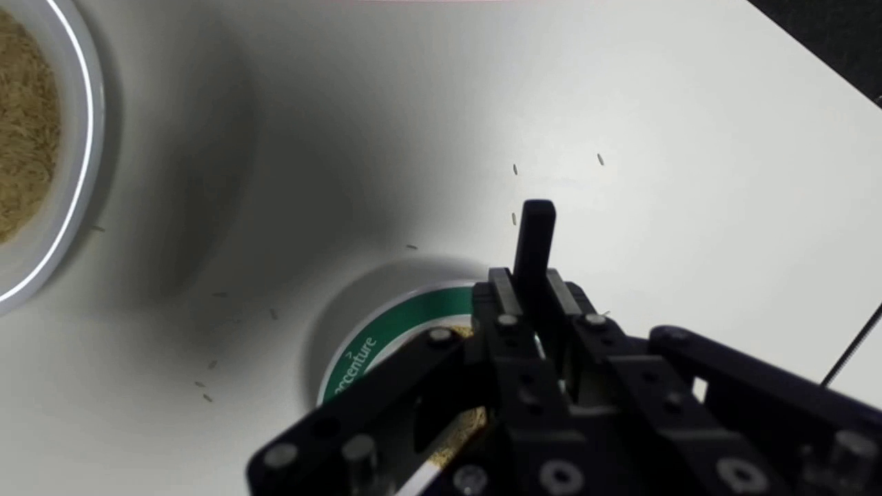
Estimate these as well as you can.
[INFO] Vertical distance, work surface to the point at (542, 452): 22.4 cm
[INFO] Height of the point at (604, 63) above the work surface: 0.0 cm
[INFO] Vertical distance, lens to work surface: 29.0 cm
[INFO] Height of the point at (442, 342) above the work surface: 18.1 cm
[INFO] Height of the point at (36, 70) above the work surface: 1.7 cm
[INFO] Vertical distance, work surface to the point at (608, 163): 0.0 cm
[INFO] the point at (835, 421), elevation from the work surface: 21.6 cm
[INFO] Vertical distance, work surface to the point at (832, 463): 21.9 cm
